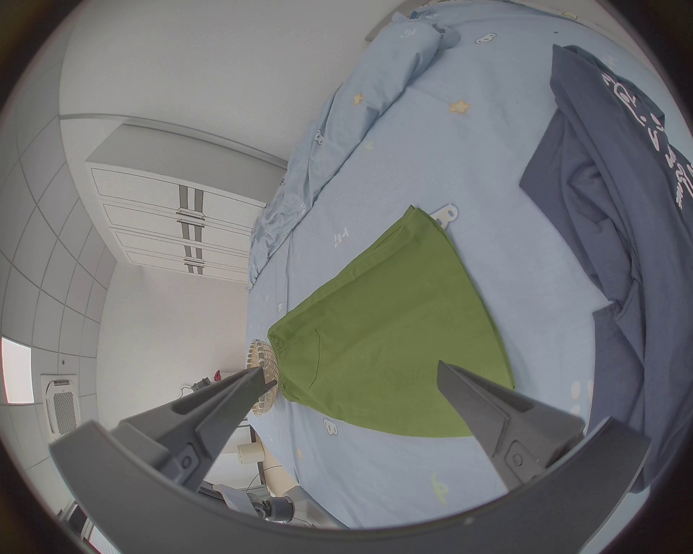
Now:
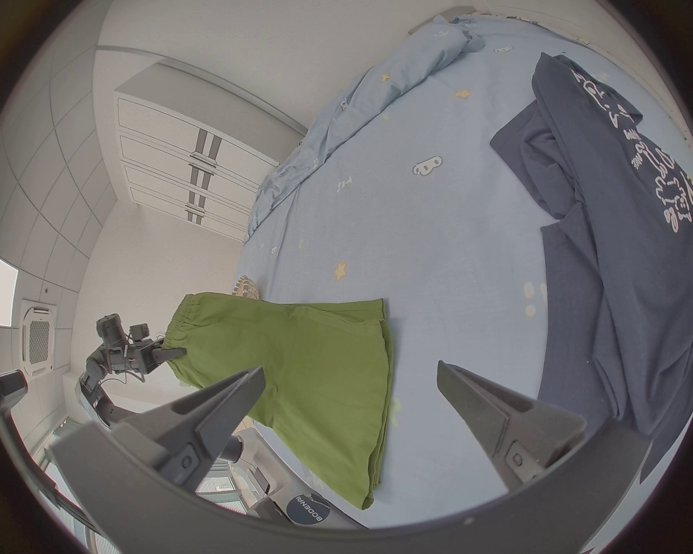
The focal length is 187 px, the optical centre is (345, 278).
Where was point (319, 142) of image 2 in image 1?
[302, 184]
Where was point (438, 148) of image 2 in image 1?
[449, 190]
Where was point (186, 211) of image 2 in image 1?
[185, 264]
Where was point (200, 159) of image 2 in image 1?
[187, 214]
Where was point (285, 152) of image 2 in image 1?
[270, 191]
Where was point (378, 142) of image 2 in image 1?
[369, 181]
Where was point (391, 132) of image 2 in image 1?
[382, 167]
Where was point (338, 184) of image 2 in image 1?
[333, 236]
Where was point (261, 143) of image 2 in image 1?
[244, 186]
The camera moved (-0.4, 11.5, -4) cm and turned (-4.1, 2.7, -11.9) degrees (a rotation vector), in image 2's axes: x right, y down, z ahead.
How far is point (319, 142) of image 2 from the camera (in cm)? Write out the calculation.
Same point in image 1: (302, 184)
Lens distortion: too large to triangulate
Depth by eye ≈ 58.4 cm
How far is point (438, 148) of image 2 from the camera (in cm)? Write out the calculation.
Same point in image 1: (449, 190)
Lens distortion: too large to triangulate
Depth by eye ≈ 25.4 cm
